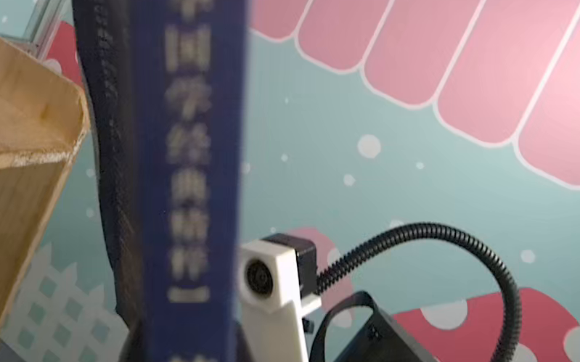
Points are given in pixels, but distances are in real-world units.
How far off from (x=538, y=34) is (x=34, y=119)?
63.6 cm

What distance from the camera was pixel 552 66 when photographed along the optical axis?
0.699 m

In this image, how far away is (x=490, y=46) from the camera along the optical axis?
70.3cm

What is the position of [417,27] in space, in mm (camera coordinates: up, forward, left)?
(206, 710, -174)

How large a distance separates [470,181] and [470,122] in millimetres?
73

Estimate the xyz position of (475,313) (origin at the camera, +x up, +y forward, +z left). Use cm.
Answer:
(-15.0, 75.0, -22.9)

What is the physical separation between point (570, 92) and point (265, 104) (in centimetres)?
38.9

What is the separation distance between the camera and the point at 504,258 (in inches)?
29.05

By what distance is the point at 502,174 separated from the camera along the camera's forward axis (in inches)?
28.53

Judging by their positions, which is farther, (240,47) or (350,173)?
(350,173)

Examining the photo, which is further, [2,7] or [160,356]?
[2,7]

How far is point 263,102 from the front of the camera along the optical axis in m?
0.751

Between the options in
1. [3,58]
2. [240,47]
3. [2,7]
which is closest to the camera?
[240,47]

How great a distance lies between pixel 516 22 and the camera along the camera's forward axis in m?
0.695

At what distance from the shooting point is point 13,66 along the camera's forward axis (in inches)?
18.29

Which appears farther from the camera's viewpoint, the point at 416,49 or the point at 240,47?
the point at 416,49

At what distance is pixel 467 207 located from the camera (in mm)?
735

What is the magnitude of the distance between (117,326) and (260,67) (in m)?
0.466

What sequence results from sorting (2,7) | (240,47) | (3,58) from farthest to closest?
1. (2,7)
2. (3,58)
3. (240,47)

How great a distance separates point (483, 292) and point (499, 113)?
0.722ft

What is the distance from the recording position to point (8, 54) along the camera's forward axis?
46.4 centimetres

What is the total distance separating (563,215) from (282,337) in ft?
1.779

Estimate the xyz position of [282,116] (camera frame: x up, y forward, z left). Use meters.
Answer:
(0.095, 0.751, 0.014)
